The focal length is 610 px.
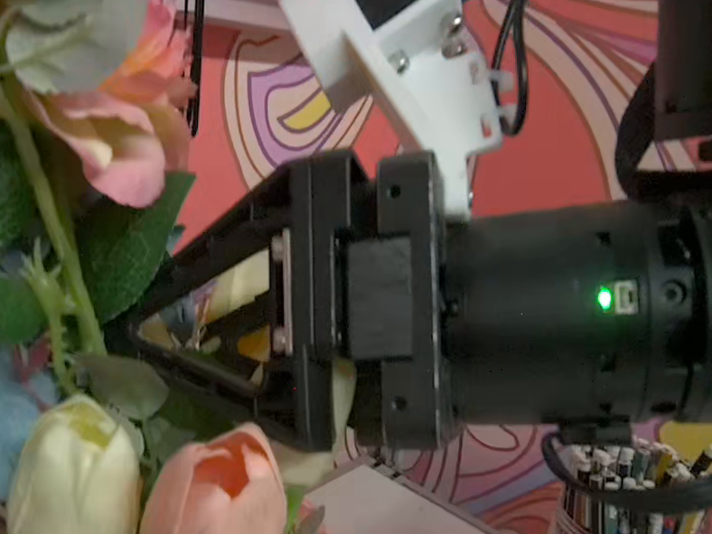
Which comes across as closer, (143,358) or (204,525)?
(204,525)

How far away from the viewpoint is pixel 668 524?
374mm

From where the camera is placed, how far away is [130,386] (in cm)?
14.1

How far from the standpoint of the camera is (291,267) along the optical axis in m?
0.143

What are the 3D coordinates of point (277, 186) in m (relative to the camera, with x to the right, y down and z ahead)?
(-0.020, -0.018, 0.151)

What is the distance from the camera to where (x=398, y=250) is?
142mm

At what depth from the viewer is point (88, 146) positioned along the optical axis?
12.1 cm

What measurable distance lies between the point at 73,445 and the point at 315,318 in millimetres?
64

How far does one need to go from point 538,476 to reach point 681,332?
0.567 m

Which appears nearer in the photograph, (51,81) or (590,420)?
(51,81)

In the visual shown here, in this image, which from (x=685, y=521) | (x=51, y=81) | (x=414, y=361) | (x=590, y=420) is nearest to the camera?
(x=51, y=81)

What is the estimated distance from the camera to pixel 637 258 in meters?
0.156

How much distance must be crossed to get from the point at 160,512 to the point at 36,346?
0.171ft

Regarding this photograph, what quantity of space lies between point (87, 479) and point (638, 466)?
0.367m

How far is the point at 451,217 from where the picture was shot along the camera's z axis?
0.557ft

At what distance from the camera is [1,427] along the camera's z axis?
5.46 inches

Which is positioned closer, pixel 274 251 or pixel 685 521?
pixel 274 251

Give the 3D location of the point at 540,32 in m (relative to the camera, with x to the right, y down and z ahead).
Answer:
(0.165, -0.196, 0.630)

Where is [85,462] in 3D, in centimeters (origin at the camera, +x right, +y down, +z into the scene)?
(-6.3, 4.3, 13.0)

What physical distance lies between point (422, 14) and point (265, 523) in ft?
0.464

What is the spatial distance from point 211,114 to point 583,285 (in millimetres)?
422

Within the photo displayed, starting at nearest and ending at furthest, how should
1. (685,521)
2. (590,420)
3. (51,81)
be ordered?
(51,81) → (590,420) → (685,521)

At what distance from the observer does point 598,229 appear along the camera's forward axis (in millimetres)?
161
